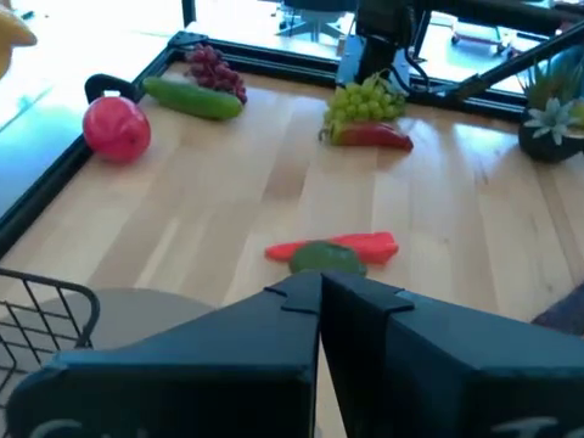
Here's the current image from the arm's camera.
The camera is separated from pixel (196, 67) by 25.9in.
Of pixel (371, 343) and pixel (110, 278), the camera is closer to pixel (371, 343).
From where the picture was taken, pixel (125, 246) is about 17.1in away.
From the viewpoint of this photo, pixel (567, 37) is 23.3in away.
The Euclidean distance from pixel (125, 246) to pixel (400, 57) measures 20.4in.
In camera coordinates, pixel (400, 57) has a depth of 25.7in.
